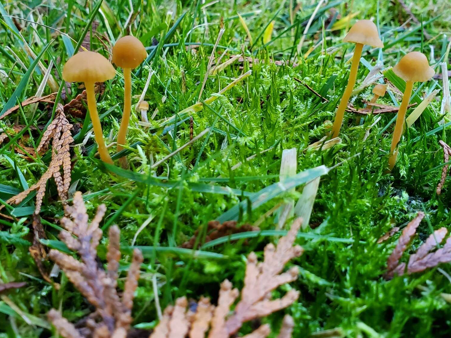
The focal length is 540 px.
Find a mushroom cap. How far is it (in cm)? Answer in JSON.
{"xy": [88, 68], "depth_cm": 12.2}
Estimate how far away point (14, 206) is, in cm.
13.1
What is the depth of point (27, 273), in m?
0.117
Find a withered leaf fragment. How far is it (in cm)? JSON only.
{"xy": [428, 253], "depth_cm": 12.5}
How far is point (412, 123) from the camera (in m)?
0.159
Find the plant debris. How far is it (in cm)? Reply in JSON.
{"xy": [53, 172], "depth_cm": 13.5}
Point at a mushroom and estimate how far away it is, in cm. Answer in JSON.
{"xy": [127, 62], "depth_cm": 13.2}
